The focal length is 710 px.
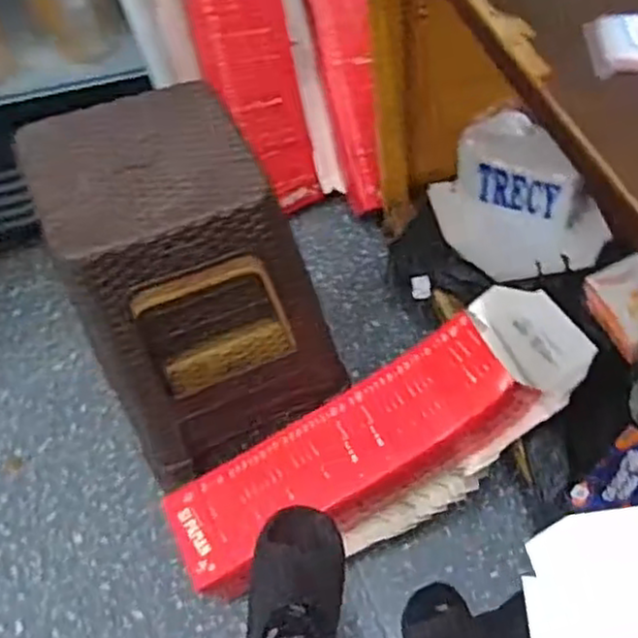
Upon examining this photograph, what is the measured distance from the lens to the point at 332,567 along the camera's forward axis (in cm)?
96.5

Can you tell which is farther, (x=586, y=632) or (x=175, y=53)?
(x=175, y=53)

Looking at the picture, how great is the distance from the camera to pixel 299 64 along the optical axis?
1.749 meters

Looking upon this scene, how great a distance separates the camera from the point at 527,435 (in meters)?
1.217

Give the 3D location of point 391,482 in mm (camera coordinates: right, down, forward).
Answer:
(125, 277, 1179)

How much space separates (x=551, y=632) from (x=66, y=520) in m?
1.158

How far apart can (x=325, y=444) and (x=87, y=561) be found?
48.5cm

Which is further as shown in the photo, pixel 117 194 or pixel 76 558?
pixel 76 558

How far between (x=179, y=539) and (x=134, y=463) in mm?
270

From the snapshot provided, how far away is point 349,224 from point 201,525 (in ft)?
2.791

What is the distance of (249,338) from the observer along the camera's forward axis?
3.976ft

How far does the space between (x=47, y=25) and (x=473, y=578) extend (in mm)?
1310

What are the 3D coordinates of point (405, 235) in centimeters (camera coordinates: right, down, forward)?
(20.0, -17.9, 157.9)

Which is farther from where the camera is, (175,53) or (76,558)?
(175,53)

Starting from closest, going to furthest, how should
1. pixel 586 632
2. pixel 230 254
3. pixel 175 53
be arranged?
pixel 586 632 < pixel 230 254 < pixel 175 53

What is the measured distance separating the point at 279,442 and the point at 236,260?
1.255ft

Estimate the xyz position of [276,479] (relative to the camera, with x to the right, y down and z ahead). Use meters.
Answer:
(-0.063, 0.278, 1.239)

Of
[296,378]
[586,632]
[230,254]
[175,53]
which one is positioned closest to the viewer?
[586,632]

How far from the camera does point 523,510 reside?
1.263 m

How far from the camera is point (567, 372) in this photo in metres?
1.186

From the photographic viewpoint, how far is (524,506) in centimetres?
126.8

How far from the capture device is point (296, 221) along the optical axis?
1.830 meters

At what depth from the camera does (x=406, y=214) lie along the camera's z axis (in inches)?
61.94
